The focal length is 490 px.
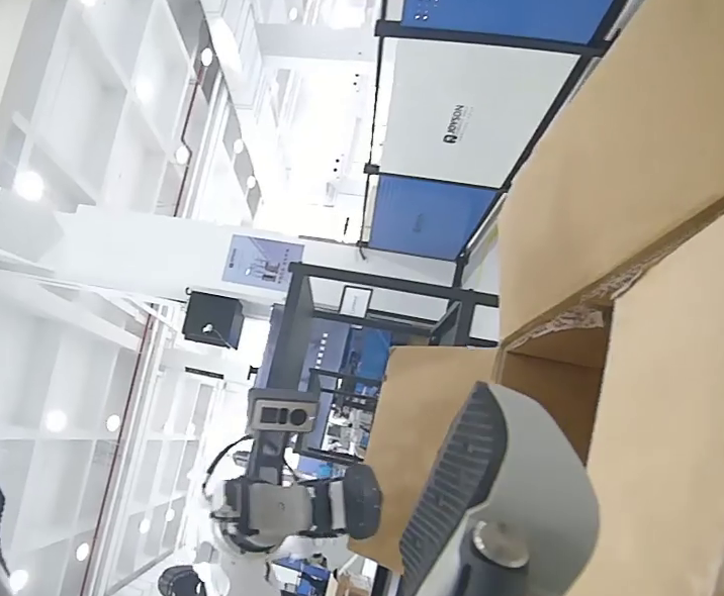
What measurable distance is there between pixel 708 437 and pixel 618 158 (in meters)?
0.153

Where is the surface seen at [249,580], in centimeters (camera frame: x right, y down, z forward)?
(-11.2, 29.5, 46.4)

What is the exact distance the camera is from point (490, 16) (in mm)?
2792

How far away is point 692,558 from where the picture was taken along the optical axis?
0.183 m

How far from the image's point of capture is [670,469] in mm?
209

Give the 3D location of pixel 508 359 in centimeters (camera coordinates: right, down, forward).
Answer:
(12.8, 6.0, 48.0)

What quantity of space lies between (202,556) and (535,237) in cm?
45.2

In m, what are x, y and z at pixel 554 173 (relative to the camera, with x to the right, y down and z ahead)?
(0.123, -0.079, 0.369)

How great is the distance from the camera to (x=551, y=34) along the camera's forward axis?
284.6cm

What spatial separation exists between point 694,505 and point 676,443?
0.025m

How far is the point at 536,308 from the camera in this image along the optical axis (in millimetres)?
395

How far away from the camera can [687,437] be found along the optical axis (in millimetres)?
205

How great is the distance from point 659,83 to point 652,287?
9.1 cm

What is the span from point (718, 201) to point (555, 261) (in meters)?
0.147

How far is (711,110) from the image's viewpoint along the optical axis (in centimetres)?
22.3

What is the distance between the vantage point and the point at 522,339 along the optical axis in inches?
17.53

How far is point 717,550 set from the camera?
176mm
